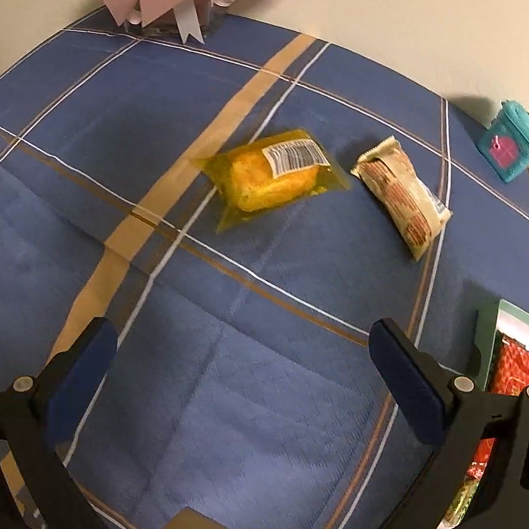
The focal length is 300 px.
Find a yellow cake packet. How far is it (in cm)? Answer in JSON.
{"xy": [274, 178], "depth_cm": 20.0}
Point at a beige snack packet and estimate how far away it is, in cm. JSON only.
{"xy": [404, 198], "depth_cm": 21.6}
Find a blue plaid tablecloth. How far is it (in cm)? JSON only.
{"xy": [194, 387], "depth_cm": 17.3}
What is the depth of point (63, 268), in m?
0.200
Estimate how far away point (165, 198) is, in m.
0.233
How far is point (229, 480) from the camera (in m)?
0.145
